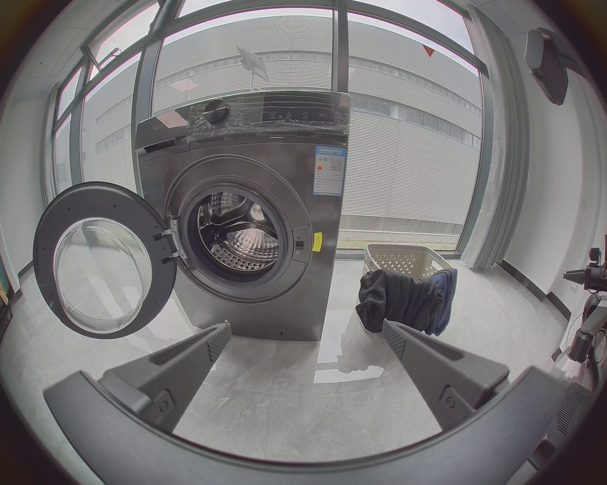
> What's the camera depth reading for the spot at pixel (358, 233), in centimetres? Leave out the unit.
128.5
> Please compute the straight-line distance between the spot at pixel (358, 233) and the spot at pixel (221, 187). Use centimetres. Leave out the unit.
112.4
> How far off is the spot at pixel (221, 187) from whoever took this picture, in centimetres? Leave out the unit.
36.7
> Find the distance between the spot at pixel (309, 111) and the camera. Use centimetres. Leave out the unit.
28.5
> How far is the spot at pixel (159, 256) from me, looking through this camera, in centimetres? Leave out the unit.
37.9
